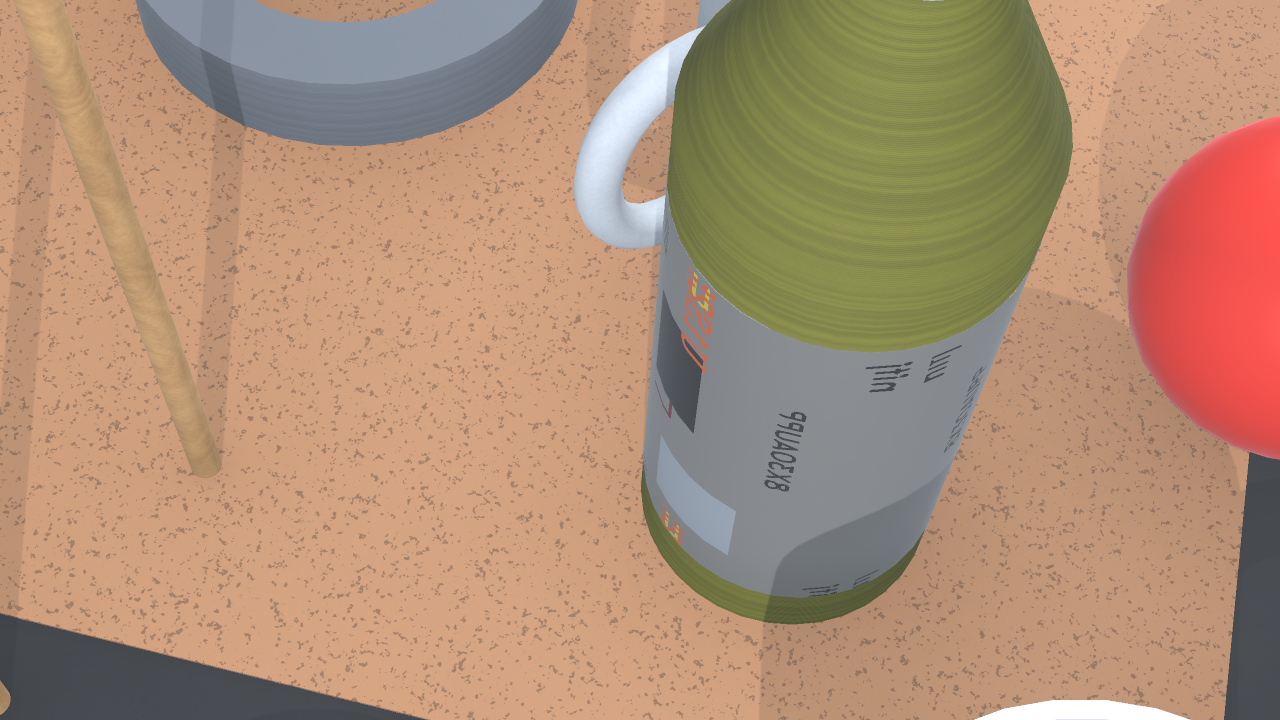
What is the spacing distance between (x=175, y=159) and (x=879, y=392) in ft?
0.69

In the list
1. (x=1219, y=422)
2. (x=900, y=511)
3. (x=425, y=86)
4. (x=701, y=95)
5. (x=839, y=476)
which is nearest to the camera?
(x=701, y=95)

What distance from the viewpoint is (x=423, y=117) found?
45.2 cm

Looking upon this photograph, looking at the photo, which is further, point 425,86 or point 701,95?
point 425,86

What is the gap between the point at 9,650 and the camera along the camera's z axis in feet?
1.29

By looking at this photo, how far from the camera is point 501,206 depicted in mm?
449

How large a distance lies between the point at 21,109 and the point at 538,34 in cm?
12.4

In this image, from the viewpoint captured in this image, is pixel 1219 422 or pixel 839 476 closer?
pixel 839 476

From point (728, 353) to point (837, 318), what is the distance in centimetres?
2.9

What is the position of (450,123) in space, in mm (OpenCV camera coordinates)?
(-45, -56, 458)

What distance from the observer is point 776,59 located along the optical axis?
27.3 centimetres

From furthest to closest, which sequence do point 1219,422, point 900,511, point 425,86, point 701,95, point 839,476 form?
point 425,86, point 1219,422, point 900,511, point 839,476, point 701,95

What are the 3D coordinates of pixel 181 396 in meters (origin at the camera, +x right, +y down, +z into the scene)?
(-0.091, 0.007, 0.381)

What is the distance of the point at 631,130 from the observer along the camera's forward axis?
374mm

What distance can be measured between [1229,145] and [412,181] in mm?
184

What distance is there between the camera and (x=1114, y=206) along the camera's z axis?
0.46m

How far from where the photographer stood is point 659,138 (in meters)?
0.46

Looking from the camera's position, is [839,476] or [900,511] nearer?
[839,476]

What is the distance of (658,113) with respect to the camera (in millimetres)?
374

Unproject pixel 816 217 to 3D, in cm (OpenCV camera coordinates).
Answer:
(2.6, -2.1, 27.9)

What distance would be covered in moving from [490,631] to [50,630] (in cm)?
9.0

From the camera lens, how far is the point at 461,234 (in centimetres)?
44.5

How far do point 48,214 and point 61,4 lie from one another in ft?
0.56
